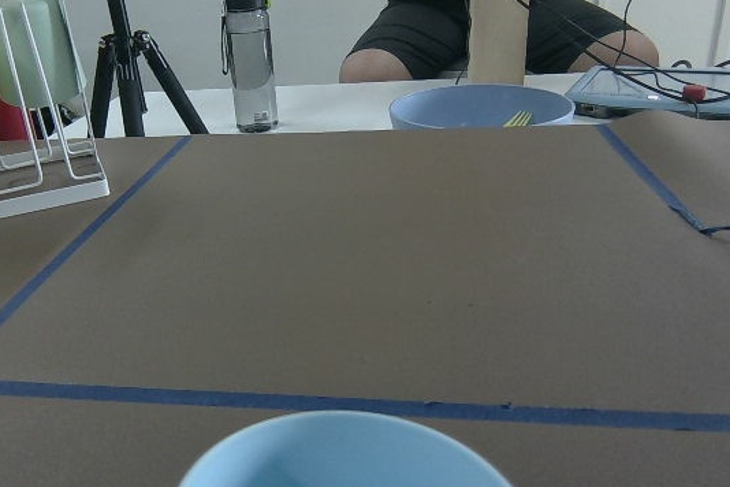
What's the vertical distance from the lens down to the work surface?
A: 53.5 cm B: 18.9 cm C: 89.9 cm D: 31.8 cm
B
